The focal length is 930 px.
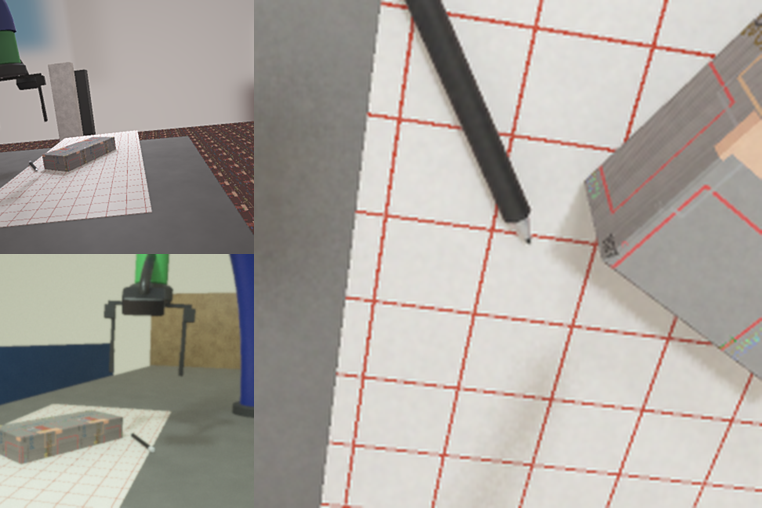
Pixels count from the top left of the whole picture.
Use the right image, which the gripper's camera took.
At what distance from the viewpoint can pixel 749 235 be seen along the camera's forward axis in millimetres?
188

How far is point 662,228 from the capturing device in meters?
0.19

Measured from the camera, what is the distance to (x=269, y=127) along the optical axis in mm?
209

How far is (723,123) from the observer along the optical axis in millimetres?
184

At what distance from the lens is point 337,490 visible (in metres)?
0.28

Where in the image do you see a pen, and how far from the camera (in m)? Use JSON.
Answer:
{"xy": [442, 45], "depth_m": 0.191}

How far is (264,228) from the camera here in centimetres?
22.4

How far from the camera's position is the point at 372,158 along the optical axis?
0.699 feet
